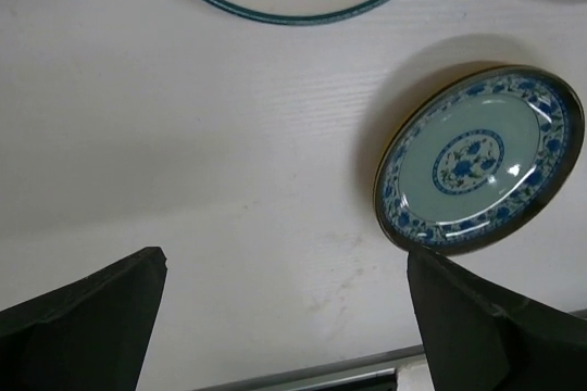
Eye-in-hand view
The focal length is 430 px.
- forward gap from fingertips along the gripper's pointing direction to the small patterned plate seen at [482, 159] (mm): 133
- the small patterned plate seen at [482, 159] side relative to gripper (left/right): right
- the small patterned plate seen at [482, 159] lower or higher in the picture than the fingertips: higher
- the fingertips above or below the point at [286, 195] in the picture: below
